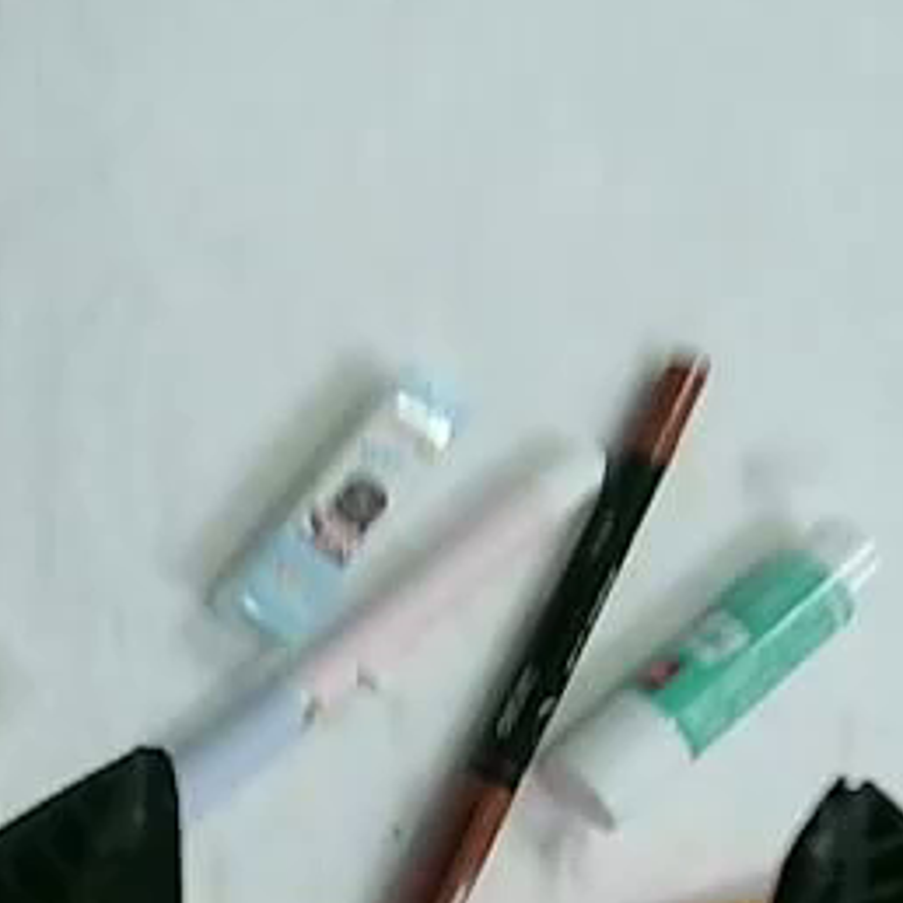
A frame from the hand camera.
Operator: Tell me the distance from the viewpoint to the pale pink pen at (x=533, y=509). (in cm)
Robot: 31.6 cm.
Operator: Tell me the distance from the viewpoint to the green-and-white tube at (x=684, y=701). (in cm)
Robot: 31.8 cm.
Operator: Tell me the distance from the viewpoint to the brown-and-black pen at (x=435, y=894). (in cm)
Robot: 30.9 cm.
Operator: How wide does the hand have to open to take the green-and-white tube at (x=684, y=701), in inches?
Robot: About 0.8 in across.
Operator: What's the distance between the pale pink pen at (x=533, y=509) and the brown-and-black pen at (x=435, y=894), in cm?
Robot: Around 7.9 cm, point to point.
